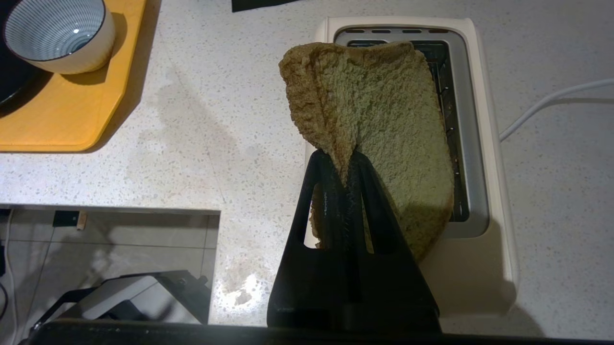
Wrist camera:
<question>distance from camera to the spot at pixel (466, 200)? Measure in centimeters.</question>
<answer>The spot at pixel (466, 200) is at a depth of 19.5 centimeters.</answer>
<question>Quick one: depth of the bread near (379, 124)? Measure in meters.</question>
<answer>The z-distance from the camera to the bread near (379, 124) is 0.140 meters.</answer>
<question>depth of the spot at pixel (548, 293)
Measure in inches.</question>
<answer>Relative to the camera, the spot at pixel (548, 293) sits at a depth of 12.9 inches.</answer>
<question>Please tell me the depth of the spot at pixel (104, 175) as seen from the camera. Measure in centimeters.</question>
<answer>The distance between the lens and the spot at pixel (104, 175) is 37.9 centimeters.</answer>
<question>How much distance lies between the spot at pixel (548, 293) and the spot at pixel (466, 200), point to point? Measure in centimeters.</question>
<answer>As the crow flies, the spot at pixel (548, 293) to the spot at pixel (466, 200) is 23.1 centimeters.</answer>
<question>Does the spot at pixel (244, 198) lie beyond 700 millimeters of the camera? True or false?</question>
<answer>false</answer>
